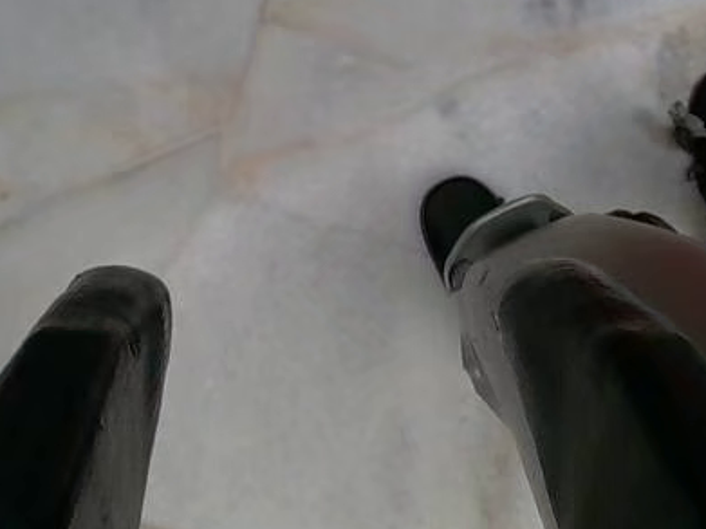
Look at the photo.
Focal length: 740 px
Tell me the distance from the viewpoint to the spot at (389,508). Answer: Depth: 651 mm.
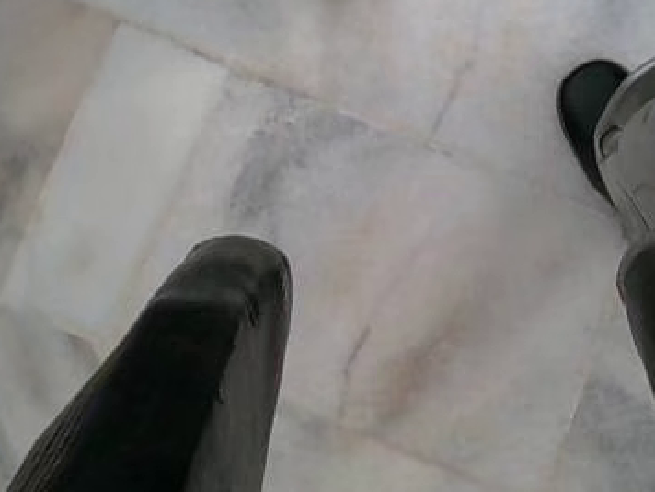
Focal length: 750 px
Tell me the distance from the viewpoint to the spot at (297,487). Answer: Depth: 728 mm.
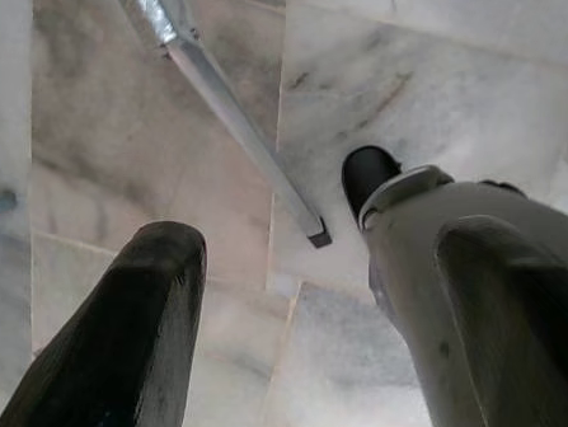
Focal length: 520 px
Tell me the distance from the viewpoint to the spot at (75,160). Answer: Depth: 667 mm.
